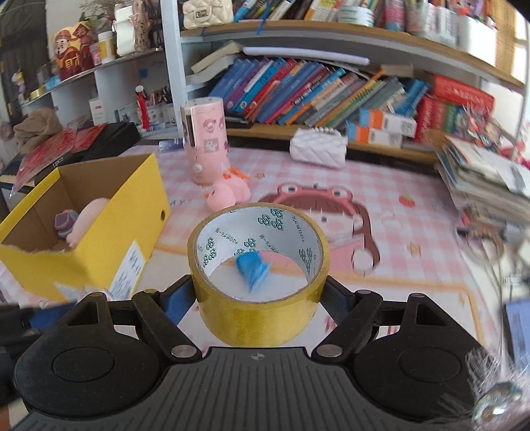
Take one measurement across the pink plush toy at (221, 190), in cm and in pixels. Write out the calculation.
Actual size ~ 6.7 cm
Opposite edges: (206, 195), (245, 183)
Size in the image = sqrt((245 - 206)**2 + (195 - 183)**2) = 41 px
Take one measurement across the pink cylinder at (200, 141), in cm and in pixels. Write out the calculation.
Actual size ~ 8.2 cm
Opposite edges: (184, 143), (227, 138)
Size in the image = sqrt((227 - 184)**2 + (143 - 138)**2) = 43 px
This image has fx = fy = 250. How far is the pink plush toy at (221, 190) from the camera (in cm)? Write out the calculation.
Distance = focal length * actual size / size in the image = 250 * 6.7 / 41 = 40.9 cm
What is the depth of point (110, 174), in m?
0.364
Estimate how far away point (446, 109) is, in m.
0.486
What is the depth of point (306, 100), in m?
0.581
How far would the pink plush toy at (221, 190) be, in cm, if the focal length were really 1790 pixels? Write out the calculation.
Distance = focal length * actual size / size in the image = 1790 * 6.7 / 41 = 292.5 cm
